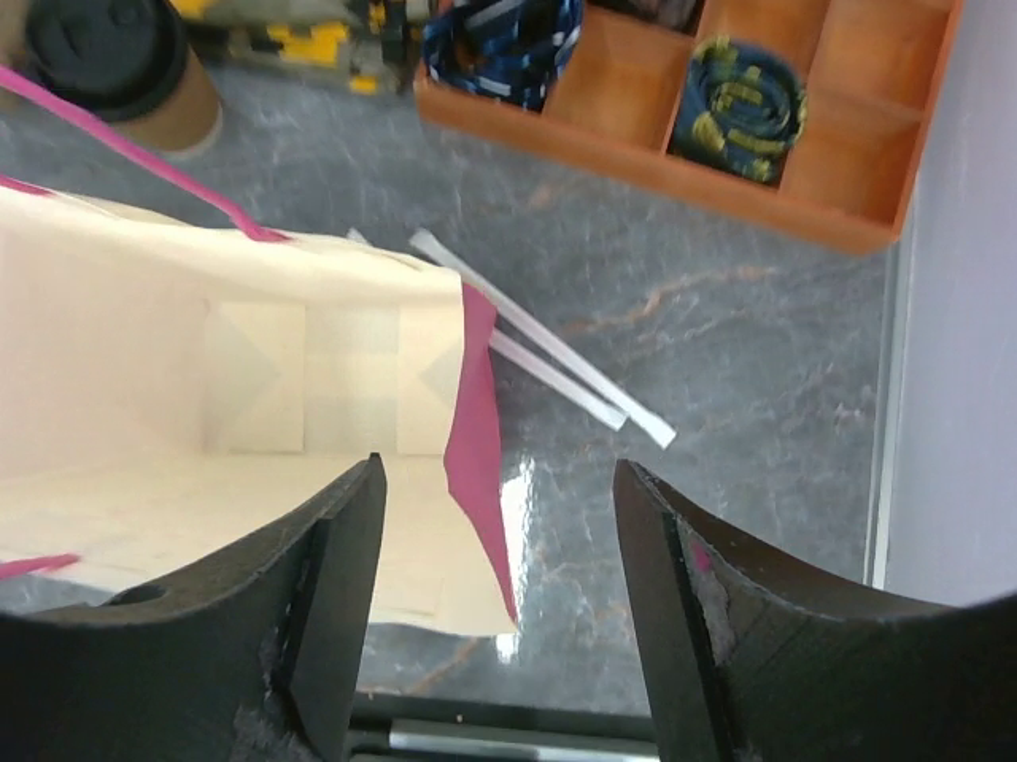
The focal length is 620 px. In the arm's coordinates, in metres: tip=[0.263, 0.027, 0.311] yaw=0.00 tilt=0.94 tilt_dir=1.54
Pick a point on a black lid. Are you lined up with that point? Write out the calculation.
Black lid: at (112, 56)
Where the gripper would land if lowered straight down: (485, 442)
Gap right in the picture ≈ -0.210 m
Gap up in the picture ≈ 0.220 m
Picture right, in the arm's axes = (cos(yaw), sin(yaw)) = (cos(0.00), sin(0.00)) = (1.000, 0.000)
Picture up, in the arm's axes = (-sin(yaw), cos(yaw)) = (0.000, 1.000)
Move = gap right * picture right + gap up * picture up = -0.210 * (1.000, 0.000) + 0.220 * (0.000, 1.000) = (-0.210, 0.220) m
Target = tip + move = (0.263, 0.027) + (-0.210, 0.220) = (0.053, 0.247) m
Distance to move = sqrt((-0.210)^2 + 0.220^2) = 0.304 m
Lined up (within 0.02 m)? 0.304 >= 0.02, so no
